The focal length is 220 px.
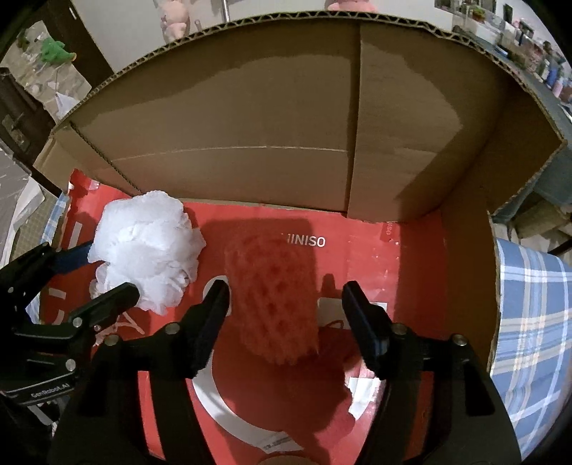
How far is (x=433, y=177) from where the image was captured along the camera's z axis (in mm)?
100

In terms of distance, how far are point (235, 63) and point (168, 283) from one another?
0.136 m

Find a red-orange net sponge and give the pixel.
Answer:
[275,297]

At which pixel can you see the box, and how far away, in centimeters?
[471,262], 8.1 centimeters

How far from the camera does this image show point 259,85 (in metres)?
0.078

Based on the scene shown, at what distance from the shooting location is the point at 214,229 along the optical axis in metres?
0.180

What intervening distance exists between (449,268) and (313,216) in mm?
106

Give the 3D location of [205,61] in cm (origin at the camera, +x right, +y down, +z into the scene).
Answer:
(-3.2, -6.9, 6.8)

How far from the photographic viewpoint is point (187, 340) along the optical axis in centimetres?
7.2

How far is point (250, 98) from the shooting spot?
0.281 feet

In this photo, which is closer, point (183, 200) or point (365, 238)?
point (365, 238)

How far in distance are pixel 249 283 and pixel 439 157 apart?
0.381ft

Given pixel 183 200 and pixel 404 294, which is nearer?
pixel 404 294

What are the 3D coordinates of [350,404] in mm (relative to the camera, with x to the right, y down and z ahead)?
(46, 120, 110)

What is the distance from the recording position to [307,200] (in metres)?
0.158

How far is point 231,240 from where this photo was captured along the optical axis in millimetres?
173

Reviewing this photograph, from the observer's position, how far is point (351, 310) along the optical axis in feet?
0.332

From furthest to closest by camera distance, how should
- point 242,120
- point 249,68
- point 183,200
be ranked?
1. point 183,200
2. point 242,120
3. point 249,68

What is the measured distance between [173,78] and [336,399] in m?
0.209
